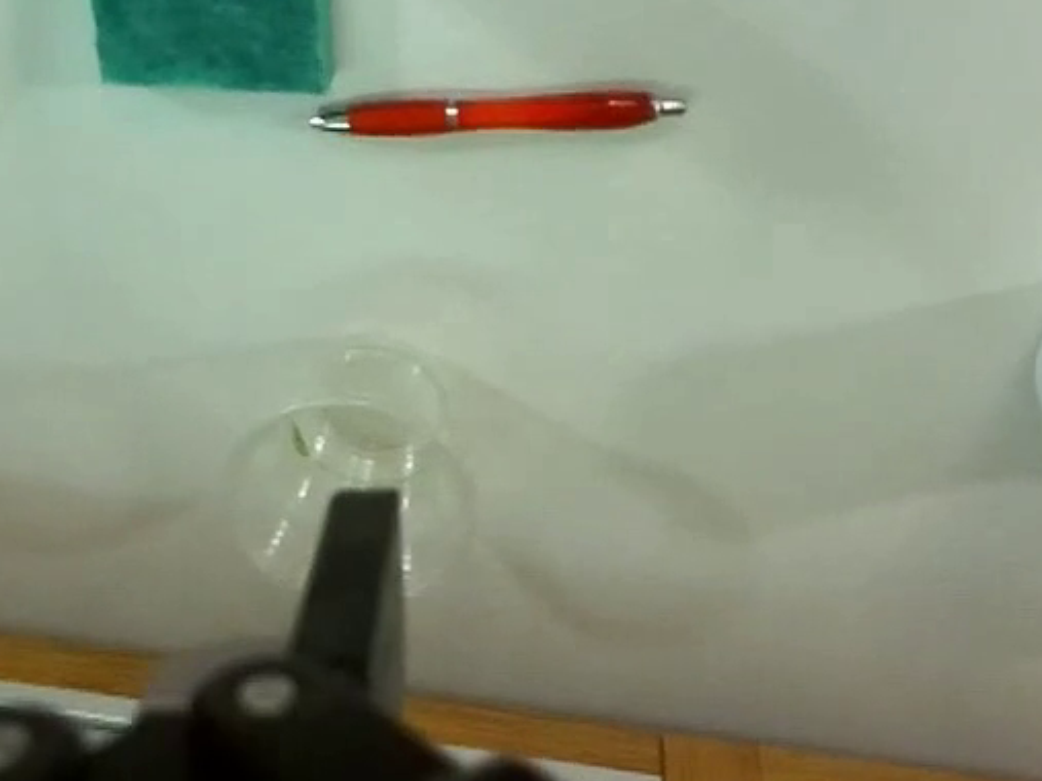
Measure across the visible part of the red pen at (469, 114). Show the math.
Actual size ≈ 13.7 cm
Edges: (309, 121), (684, 106)
Size in pixels = sqrt((684 - 309)^2 + (121 - 106)^2) = 375 px
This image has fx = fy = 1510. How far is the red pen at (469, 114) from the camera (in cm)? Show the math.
Distance = focal length * actual size / size in pixels = 1510 * 13.7 / 375 = 55.2 cm
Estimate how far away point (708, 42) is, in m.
0.538
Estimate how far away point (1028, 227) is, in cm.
57.1
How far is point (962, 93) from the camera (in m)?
0.544
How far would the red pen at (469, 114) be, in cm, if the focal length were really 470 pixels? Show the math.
Distance = focal length * actual size / size in pixels = 470 * 13.7 / 375 = 17.2 cm
